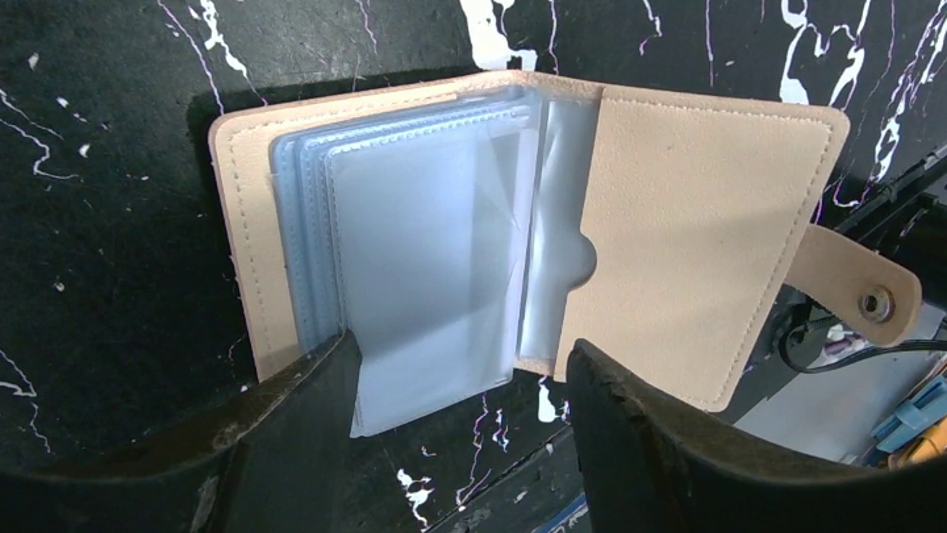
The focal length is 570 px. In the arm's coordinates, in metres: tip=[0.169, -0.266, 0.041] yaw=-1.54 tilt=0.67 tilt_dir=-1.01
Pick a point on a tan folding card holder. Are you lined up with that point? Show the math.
Tan folding card holder: at (710, 169)
Spot straight below the gripper: (430, 315)
Gap right in the picture ≈ 0.062 m
Gap up in the picture ≈ 0.041 m
Picture right, in the arm's axes = (cos(yaw), sin(yaw)) = (cos(-1.54), sin(-1.54)) = (0.031, -1.000)
Picture up, in the arm's axes = (-sin(yaw), cos(yaw)) = (1.000, 0.031)
Move = gap right · picture right + gap up · picture up = 0.062 · (0.031, -1.000) + 0.041 · (1.000, 0.031) = (0.043, -0.061) m
New position = tip + move = (0.169, -0.266) + (0.043, -0.061) = (0.212, -0.327) m
Length of the move = √(0.043² + (-0.061)²) = 0.075 m
Lined up (within 0.02 m)? 0.075 ≥ 0.02, so no
